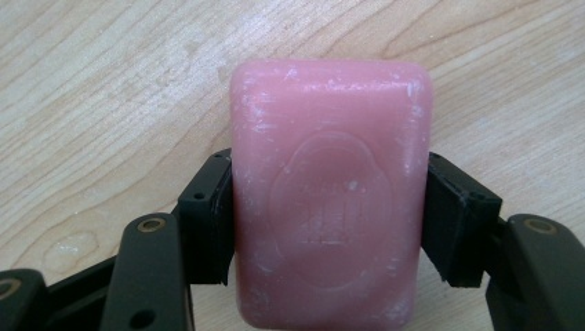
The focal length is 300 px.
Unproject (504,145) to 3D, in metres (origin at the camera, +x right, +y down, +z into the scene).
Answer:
(0.073, -0.007, 0.103)

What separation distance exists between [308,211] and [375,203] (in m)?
0.016

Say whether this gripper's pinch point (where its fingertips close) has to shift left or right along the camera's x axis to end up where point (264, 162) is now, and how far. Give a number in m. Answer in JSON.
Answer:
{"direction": "left", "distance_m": 0.016}

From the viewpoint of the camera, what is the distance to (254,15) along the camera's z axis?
0.097 metres

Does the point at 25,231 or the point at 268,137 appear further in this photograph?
the point at 25,231

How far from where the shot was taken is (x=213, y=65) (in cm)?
10.0

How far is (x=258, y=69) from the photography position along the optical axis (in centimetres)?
6.7

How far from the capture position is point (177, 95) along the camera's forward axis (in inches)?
4.02

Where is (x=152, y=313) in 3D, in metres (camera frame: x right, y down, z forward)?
(-0.022, 0.024, 0.047)

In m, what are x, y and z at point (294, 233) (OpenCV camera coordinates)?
(0.000, 0.016, 0.073)

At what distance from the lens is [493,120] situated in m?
0.101

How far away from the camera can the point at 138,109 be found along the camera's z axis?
10.3 cm

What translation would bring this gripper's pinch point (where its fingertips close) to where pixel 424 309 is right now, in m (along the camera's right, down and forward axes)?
(0.041, 0.054, 0.003)

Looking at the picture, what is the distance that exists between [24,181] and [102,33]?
2.45 inches

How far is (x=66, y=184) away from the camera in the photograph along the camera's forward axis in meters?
0.109

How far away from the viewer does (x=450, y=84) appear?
10.0cm

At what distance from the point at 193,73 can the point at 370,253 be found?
79 mm

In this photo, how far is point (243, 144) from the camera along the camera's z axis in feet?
0.229

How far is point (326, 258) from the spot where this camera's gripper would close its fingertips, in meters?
0.043

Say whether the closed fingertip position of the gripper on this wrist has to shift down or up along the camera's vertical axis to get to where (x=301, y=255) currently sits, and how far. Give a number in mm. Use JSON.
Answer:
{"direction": "down", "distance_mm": 20}

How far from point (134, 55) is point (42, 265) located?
0.294 ft

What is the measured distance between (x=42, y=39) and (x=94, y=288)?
0.088 m

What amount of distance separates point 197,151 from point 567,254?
10.1 cm

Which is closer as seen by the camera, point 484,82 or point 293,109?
point 293,109
